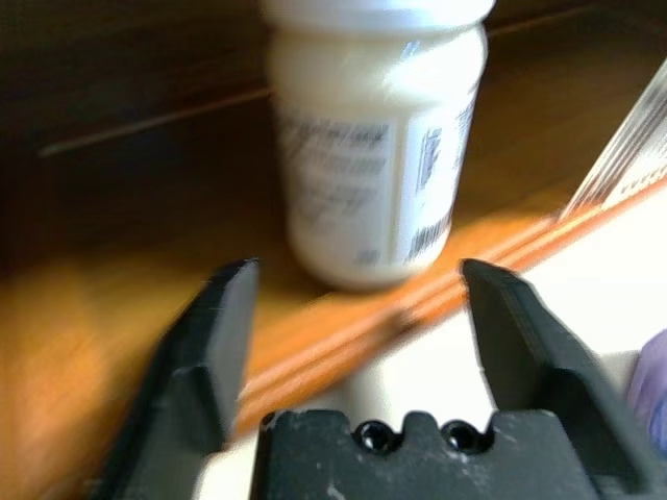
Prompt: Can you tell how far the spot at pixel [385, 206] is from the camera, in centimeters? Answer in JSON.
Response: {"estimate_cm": 11.4}

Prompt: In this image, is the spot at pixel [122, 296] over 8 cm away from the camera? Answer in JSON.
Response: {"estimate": true}

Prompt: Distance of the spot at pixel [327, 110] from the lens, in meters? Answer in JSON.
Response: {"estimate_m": 0.099}

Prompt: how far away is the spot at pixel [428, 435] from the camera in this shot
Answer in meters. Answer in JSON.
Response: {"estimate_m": 0.061}

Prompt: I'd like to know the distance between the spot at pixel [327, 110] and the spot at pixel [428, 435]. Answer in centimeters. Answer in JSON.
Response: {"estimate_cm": 7.4}

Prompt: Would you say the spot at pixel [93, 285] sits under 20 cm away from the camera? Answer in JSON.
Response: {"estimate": true}

